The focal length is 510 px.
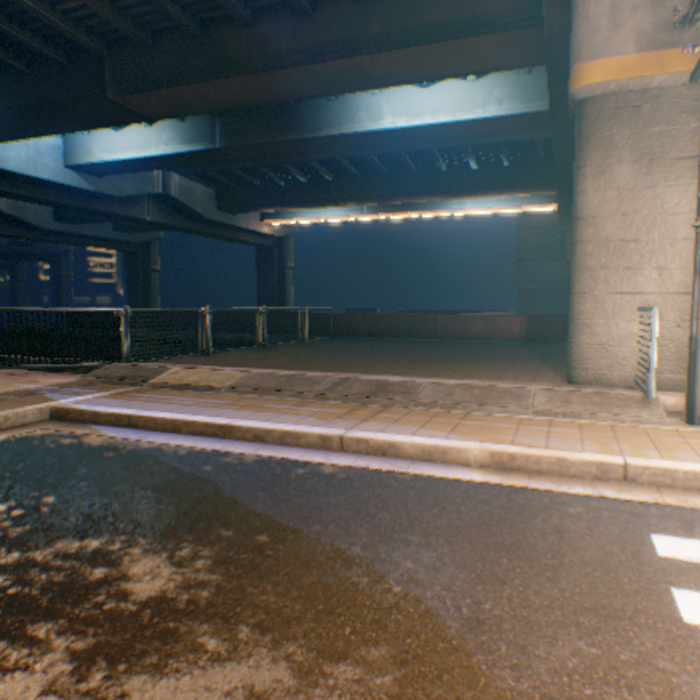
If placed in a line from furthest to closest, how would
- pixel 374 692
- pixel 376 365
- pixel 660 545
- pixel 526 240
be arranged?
pixel 526 240 > pixel 376 365 > pixel 660 545 > pixel 374 692

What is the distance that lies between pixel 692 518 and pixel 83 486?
5.10 metres

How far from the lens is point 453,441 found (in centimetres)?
529

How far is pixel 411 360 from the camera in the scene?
37.8 ft

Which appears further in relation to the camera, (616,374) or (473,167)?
(473,167)

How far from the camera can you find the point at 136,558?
11.1ft

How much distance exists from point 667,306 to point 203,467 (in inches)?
268

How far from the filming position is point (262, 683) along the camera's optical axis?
2244mm

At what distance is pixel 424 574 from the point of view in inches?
122

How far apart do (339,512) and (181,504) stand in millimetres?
1311

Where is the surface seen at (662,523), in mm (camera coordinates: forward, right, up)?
(3735, 2374, -1312)

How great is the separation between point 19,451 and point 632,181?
8807mm

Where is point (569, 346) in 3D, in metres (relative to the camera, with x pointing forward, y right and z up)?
(8.07, 3.58, 0.06)

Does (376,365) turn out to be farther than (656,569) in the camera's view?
Yes

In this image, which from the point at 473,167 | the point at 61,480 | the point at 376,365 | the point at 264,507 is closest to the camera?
the point at 264,507

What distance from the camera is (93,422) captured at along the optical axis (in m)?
7.08

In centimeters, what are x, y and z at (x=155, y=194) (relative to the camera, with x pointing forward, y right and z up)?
(3012, -1104, 897)

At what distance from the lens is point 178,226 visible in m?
33.9

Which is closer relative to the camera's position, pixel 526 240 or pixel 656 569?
pixel 656 569

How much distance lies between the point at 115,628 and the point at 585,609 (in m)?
2.44

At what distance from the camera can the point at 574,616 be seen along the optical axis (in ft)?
8.67

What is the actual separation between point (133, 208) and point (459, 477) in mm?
30551

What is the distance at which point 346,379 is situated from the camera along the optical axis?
8.33 metres
